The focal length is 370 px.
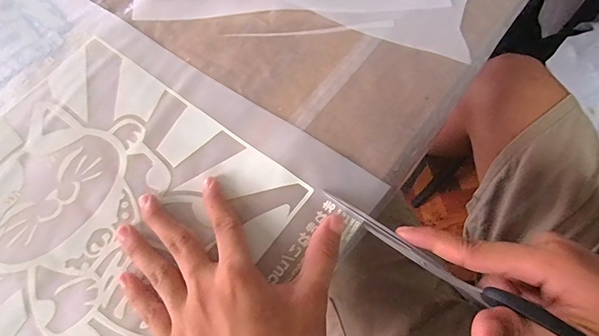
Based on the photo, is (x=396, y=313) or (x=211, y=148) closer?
(x=211, y=148)

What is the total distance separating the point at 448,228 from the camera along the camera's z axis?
1.080 m

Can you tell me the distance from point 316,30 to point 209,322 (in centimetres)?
25.8

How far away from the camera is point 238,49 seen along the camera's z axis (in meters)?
0.333

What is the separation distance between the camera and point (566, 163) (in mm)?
383

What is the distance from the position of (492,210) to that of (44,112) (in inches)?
18.76

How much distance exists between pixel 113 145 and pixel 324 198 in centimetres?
17.5

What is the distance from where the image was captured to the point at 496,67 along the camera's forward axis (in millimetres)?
442

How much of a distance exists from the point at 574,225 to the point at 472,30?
0.235 m

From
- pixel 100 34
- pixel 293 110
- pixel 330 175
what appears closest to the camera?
pixel 330 175

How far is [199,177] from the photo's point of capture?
0.937ft

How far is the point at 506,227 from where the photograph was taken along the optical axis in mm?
428

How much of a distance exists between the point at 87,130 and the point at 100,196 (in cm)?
6.0

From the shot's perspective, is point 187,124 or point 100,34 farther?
point 100,34

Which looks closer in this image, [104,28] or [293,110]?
[293,110]

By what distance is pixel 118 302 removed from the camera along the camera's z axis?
9.81 inches

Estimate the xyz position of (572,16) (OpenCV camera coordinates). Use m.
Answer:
(0.584, -0.323, 0.804)

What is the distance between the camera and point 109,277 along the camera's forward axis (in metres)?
0.257

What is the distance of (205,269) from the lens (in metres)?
0.233

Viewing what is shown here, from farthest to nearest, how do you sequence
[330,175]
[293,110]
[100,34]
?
[100,34] → [293,110] → [330,175]

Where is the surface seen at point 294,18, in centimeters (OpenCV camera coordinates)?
(-0.5, -13.6, 34.2)

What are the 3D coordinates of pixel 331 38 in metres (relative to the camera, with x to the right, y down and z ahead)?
(0.029, -0.115, 0.333)

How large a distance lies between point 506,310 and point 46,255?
0.987ft
